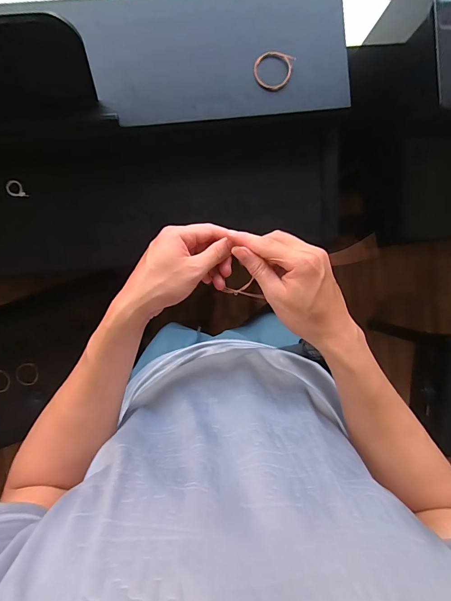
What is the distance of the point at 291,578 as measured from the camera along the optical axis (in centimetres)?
19.5

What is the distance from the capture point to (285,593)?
18.9 centimetres

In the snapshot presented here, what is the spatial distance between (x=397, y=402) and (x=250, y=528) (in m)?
0.225

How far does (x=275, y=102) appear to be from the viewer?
0.555m

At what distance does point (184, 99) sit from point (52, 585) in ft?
1.999

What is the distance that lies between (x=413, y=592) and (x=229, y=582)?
0.100 meters

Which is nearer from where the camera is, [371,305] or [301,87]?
[301,87]

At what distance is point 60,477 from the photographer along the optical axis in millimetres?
345

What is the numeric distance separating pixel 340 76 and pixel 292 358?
1.503ft

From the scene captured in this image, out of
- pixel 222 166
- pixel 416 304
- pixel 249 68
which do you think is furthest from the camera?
pixel 416 304

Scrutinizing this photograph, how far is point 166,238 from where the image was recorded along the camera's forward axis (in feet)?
1.150

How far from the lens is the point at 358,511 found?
0.771 ft

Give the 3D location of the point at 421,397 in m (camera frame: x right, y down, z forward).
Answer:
(0.611, 0.302, 1.091)

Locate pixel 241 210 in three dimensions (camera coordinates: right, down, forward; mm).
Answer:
(31, -171, 650)

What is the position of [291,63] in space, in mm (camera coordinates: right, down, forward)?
(106, -380, 543)

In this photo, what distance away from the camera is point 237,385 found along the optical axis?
39.2 centimetres

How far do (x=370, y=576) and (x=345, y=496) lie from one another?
5.1 centimetres

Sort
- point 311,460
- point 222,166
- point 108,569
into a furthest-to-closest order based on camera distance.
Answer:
point 222,166 → point 311,460 → point 108,569

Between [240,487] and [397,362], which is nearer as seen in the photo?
[240,487]

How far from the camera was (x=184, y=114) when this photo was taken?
1.847ft

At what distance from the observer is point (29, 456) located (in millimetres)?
360

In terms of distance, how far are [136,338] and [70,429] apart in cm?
11.1

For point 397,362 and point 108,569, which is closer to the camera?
point 108,569
